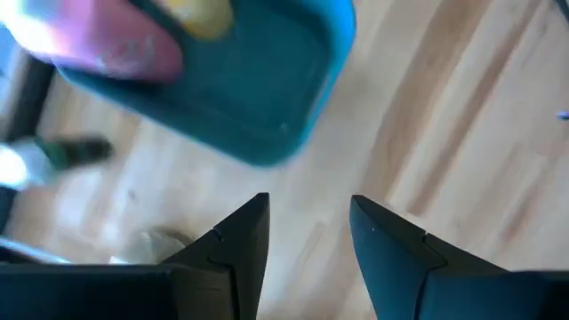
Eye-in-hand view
Which one's nearer, the point at 111,46 or the point at 124,127?

point at 111,46

How far is the point at 133,217 beyond the point at 99,53 as seen from the camera in mm? A rough figure will do. Just the number.

140

Along the viewing direction, how far away is the point at 352,269 in mm? A rough figure will do. Just the number.

317

what is distance of the point at 128,231 to the camera
In mm, please. A rough figure will do. Just the number.

310

what is distance of the point at 294,116 to the camera
In mm, please. A rough figure will do. Just the number.

288

I need the actual distance from the point at 128,231 to the point at 133,217, not the on-screen one. In mm, please. A rough figure will do. Just the number.

18

Using depth, how far is the point at 294,116 from the point at 124,127 in mm? A rough figure will do. Just the number.

175

How far does the point at 99,53 sit from the point at 111,46 in mm? A rough figure will do. Just the number.

9

